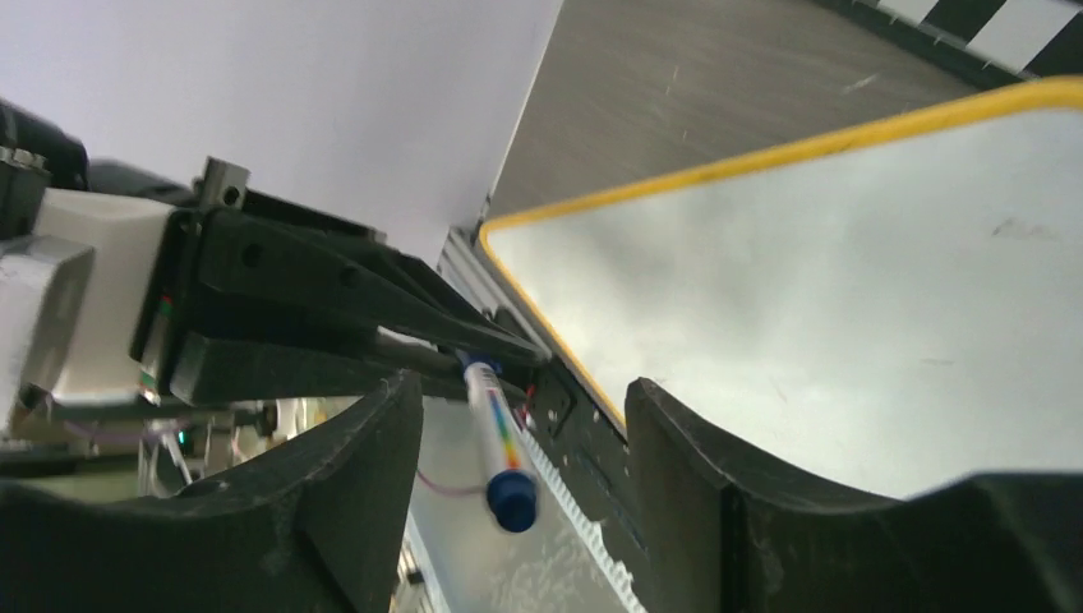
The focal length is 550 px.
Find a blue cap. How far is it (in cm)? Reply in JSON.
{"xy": [512, 491], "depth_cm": 10.8}
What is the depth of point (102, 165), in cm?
23.5
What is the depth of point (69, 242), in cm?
14.4
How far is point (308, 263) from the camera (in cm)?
17.5
